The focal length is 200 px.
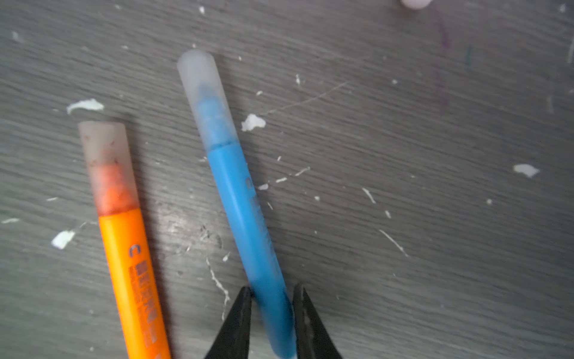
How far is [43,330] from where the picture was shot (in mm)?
103

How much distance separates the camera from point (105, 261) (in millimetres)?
99

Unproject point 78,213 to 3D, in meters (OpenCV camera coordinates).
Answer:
(-0.094, 0.014, 0.096)

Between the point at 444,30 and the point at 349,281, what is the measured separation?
119 millimetres

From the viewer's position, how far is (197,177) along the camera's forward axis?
0.314 ft

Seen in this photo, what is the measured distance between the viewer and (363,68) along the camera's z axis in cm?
9.2

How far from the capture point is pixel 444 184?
0.099m

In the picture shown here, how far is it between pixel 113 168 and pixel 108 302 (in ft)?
0.221

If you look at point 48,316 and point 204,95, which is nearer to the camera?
point 204,95

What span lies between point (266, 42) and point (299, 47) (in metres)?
0.015

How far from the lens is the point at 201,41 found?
0.089 metres

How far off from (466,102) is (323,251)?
0.095 metres

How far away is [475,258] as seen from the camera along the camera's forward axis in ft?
0.341

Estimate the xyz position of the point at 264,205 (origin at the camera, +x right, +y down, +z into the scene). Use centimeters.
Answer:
(-0.5, 1.1, 9.8)

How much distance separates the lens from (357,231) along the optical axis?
0.101 meters
